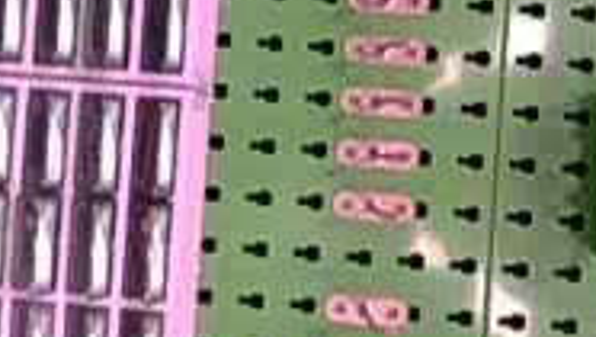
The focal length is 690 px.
The z-distance from the camera to the surface at (328, 319) is 68.3 centimeters.
Subtracting the depth of the surface at (8, 213) from that of the surface at (479, 187) gives 16.4 centimeters.
Relative to the camera, the surface at (430, 200) sits at a depth of 67.9 centimeters.
